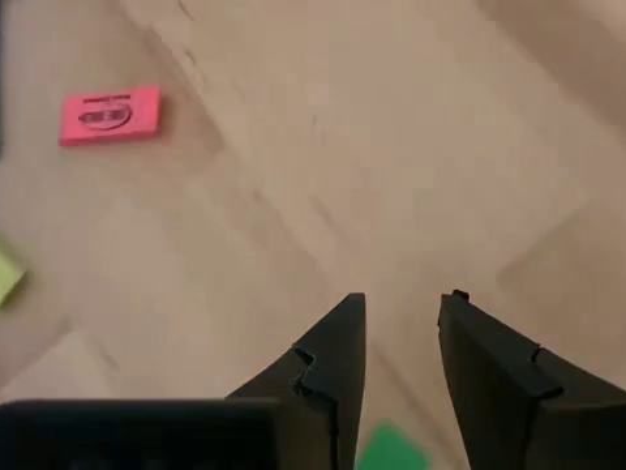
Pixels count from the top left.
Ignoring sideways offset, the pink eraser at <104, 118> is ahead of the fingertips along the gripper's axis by 0.084 m.
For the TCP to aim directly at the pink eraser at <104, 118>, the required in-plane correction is 0.119 m left and 0.041 m up.
